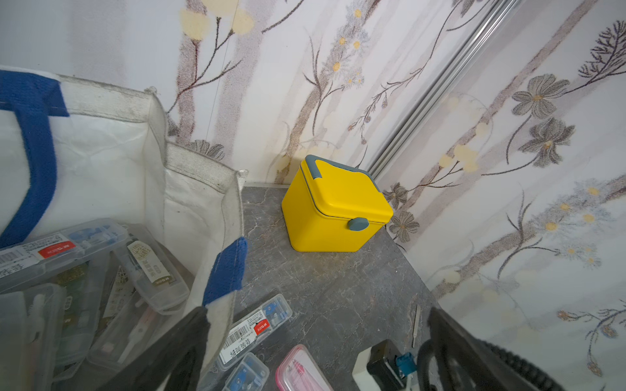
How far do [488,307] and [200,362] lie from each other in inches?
29.38

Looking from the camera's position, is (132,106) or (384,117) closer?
(132,106)

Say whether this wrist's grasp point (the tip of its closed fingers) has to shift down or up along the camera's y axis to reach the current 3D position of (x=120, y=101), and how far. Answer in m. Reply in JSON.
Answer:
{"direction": "up", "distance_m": 0.129}

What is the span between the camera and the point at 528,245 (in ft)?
1.755

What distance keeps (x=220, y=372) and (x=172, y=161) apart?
246 millimetres

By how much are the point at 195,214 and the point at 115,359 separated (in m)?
0.154

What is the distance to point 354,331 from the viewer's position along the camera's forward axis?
1.380ft

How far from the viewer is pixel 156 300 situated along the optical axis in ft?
0.837

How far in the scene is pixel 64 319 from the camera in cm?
20.2

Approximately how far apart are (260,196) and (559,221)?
0.695m

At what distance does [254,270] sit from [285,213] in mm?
153

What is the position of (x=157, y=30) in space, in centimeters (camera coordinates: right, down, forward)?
(-23.0, -21.8, 31.1)

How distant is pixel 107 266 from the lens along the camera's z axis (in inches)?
10.14

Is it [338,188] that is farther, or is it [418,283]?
[418,283]

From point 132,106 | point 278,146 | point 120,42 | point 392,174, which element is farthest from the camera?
point 392,174

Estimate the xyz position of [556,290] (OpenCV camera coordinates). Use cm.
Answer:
(54.6, 20.8, 50.0)

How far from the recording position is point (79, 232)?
24.7cm

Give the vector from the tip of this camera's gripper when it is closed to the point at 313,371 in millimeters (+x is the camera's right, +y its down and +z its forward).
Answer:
(-6, 159, 180)

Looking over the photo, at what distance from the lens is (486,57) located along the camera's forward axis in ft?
1.999

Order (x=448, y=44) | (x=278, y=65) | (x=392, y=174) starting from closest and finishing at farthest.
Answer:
(x=278, y=65)
(x=448, y=44)
(x=392, y=174)

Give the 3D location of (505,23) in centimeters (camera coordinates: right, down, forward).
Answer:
(49.8, -42.6, 58.3)

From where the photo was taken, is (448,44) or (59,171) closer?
(59,171)

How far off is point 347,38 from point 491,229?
1.903 ft

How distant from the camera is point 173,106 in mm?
383

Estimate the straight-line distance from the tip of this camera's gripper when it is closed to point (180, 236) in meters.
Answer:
0.242

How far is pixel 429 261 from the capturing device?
699mm

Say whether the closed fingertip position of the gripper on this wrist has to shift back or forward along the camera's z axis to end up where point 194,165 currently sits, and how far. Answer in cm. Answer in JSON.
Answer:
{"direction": "forward", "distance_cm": 10.2}
